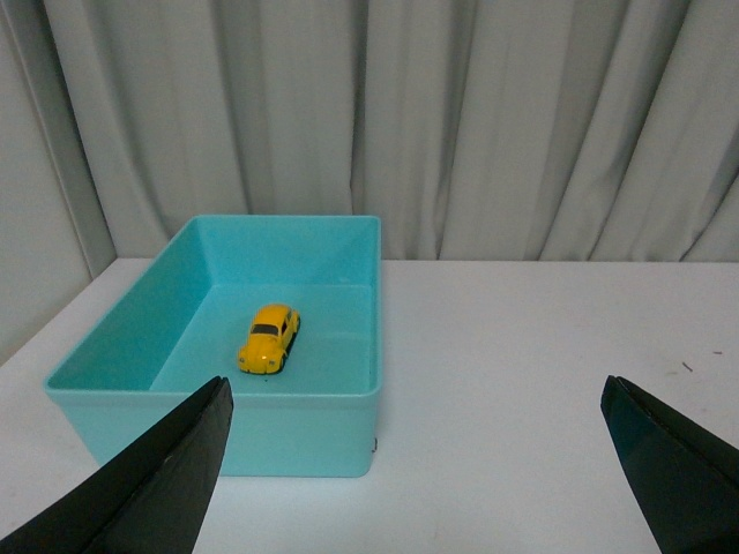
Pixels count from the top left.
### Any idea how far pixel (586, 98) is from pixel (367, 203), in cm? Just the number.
29.5

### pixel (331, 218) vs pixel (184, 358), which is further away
pixel (331, 218)

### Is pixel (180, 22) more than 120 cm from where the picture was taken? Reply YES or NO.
NO

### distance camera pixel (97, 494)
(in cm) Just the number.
6.6

